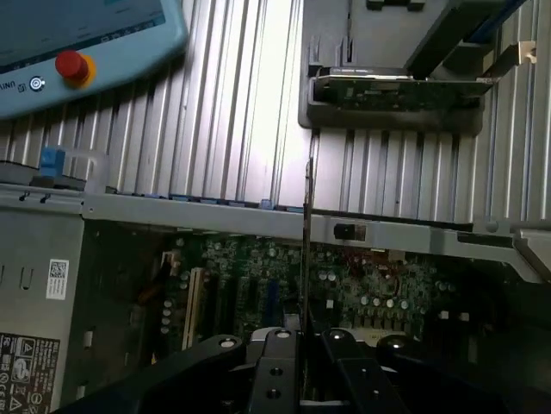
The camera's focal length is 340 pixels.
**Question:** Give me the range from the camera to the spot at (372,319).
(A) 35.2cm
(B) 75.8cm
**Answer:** (A) 35.2cm

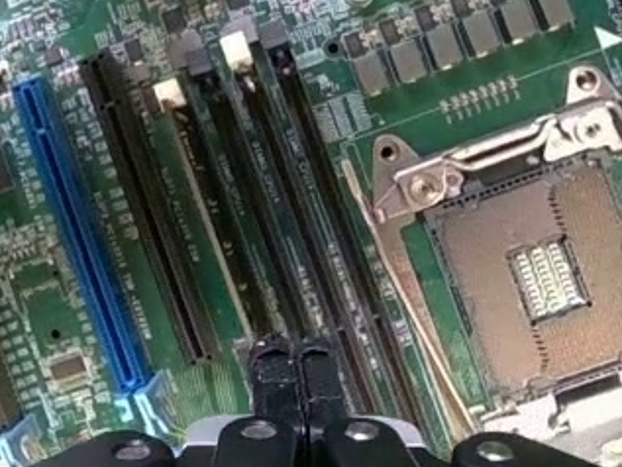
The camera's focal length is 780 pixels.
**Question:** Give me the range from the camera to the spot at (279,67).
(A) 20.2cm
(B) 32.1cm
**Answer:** (A) 20.2cm

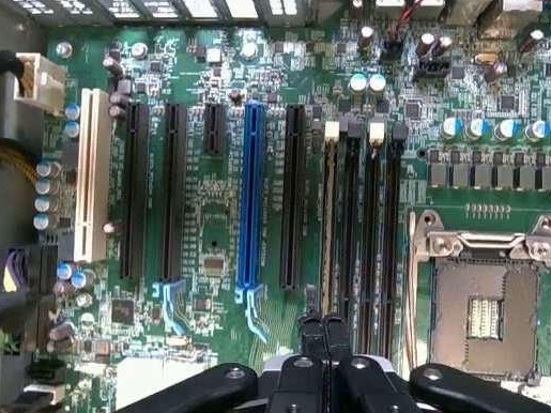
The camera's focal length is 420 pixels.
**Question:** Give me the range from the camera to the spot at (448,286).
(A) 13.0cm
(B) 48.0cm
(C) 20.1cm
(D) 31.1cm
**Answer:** (C) 20.1cm

